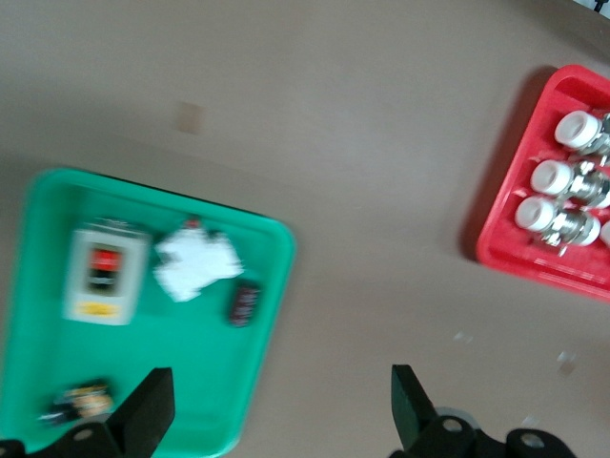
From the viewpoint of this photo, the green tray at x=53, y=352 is forty-two centimetres away.
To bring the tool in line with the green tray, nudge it left.
